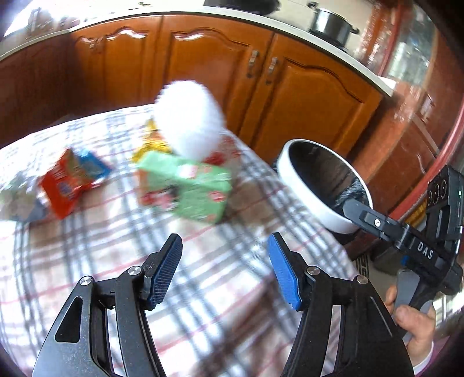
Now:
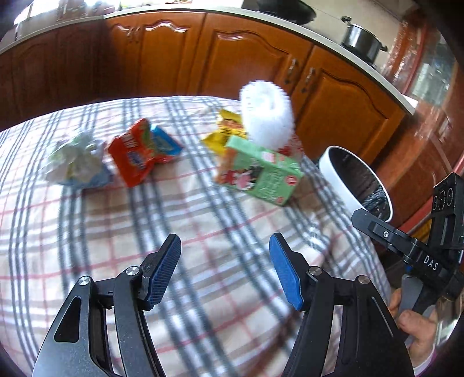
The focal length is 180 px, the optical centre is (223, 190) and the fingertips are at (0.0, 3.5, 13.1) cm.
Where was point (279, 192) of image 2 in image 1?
[208, 209]
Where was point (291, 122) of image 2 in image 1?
[215, 125]
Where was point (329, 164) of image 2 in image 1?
[288, 162]
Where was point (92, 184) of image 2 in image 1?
[32, 218]
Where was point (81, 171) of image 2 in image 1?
[18, 210]
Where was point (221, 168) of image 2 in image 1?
[140, 190]
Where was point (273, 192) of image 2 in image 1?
[200, 210]
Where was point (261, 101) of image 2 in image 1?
[177, 106]
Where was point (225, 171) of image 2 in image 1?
[143, 193]
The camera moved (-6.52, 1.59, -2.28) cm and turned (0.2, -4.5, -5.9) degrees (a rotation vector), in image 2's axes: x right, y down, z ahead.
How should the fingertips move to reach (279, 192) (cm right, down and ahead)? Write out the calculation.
Same point in image 1: (208, 209)
Lens distortion: small
Without the rotation = (208, 209) rotated by (-0.2, 4.5, 5.9) degrees = (220, 209)
Shift in x = 220 - 279 = -59 px
Pixels from centre = 220 - 223 = -3 px
Depth = (focal length * move right - pixels from centre * move ahead) / shift = (180 * (-6.52) - (-3) * (-2.28)) / (-59) = (-1173.6 - 6.84) / (-59) = -1180.44 / (-59) = 20.0 cm
Right of the camera: about 6.5 cm
Down from the camera: about 0.2 cm
From the fingertips = (right, down, depth) - fingertips = (6.5, 0.2, 20.0) - (0.0, 3.5, 13.1) = (6.5, -3.3, 6.9) cm
Between the fingers? no
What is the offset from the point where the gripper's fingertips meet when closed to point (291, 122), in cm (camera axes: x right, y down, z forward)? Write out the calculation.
Same point in image 1: (215, 125)
Lens distortion: too large to triangulate
Estimated depth: about 18.5 cm
Right of the camera: about 7.8 cm
Down from the camera: about -7.8 cm
From the fingertips = (right, down, depth) - fingertips = (7.8, -7.8, 18.5) - (0.0, 3.5, 13.1) = (7.8, -11.3, 5.4) cm
Between the fingers? no
